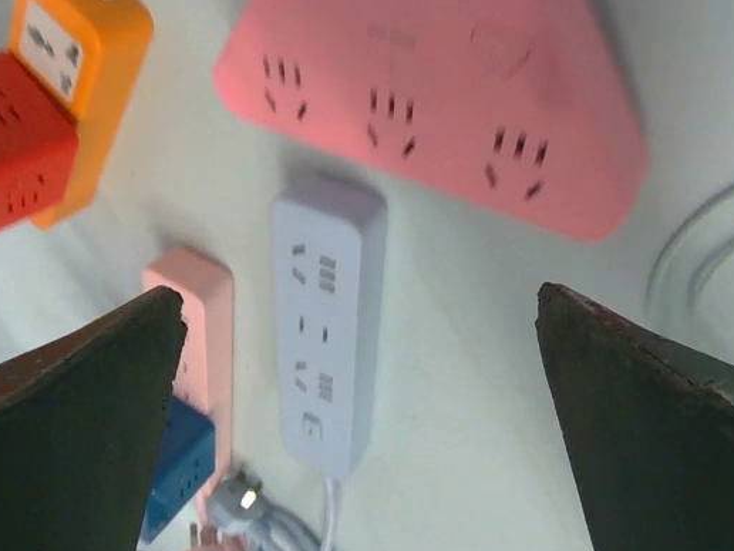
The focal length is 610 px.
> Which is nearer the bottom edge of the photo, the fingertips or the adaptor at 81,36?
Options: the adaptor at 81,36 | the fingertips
the fingertips
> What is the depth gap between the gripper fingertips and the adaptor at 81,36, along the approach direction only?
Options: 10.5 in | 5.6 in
5.6 in
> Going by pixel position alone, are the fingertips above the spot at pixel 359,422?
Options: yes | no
yes
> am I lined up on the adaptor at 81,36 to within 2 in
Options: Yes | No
No
